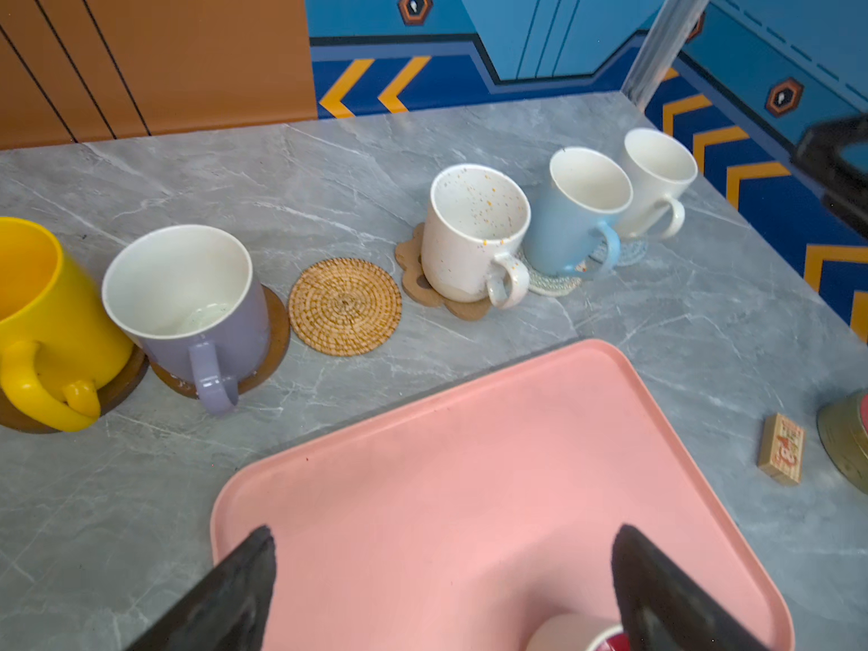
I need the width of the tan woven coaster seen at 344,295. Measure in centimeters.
Just about 10.5 centimetres.
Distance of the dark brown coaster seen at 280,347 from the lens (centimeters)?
Around 33.1 centimetres.
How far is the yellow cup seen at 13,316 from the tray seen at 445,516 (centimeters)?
Around 28.9 centimetres, point to point.
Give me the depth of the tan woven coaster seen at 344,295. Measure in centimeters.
Roughly 37.5 centimetres.
